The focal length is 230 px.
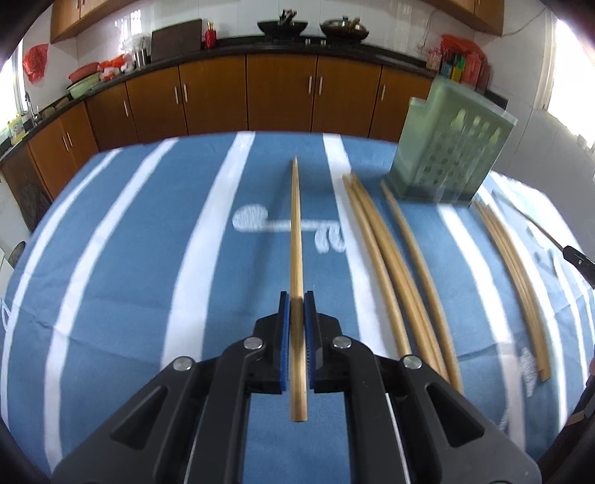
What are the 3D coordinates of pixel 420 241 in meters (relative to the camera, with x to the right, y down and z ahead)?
(0.121, -0.002, 0.200)

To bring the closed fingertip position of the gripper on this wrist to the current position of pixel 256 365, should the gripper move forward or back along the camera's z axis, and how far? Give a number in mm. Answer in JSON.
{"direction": "back", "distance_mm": 64}

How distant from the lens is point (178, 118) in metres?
1.086

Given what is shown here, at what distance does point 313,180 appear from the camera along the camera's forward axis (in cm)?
24.8

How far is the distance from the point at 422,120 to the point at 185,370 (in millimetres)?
255

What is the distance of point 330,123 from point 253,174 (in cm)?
120.5

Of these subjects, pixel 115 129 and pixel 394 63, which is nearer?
pixel 394 63

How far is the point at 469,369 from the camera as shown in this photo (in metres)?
0.117

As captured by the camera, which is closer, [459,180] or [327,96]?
[459,180]

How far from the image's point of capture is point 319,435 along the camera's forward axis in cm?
9.6

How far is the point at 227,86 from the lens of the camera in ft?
3.280

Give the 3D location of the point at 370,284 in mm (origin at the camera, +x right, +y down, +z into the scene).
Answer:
(56, 31, 166)

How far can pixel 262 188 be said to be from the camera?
0.234m

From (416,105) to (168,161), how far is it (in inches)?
12.39

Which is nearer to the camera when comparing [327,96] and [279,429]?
[279,429]

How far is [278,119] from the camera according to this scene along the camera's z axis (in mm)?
1197

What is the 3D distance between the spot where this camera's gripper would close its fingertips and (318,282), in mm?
39

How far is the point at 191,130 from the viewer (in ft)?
3.829

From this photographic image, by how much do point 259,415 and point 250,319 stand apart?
0.063 m

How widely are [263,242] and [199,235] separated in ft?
0.192

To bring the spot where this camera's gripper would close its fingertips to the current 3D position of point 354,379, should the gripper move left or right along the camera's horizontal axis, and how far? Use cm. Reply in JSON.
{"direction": "right", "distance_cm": 1.7}

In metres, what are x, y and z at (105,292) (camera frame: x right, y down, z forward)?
(-0.163, 0.042, 0.140)

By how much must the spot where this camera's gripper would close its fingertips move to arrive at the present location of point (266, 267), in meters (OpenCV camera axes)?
(-0.023, -0.016, 0.041)

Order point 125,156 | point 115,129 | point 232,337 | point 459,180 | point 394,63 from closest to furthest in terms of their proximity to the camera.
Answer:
point 232,337 → point 459,180 → point 125,156 → point 394,63 → point 115,129

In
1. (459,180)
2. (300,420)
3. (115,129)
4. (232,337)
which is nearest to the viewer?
(300,420)

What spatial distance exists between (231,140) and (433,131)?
268mm

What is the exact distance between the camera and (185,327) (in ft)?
0.440
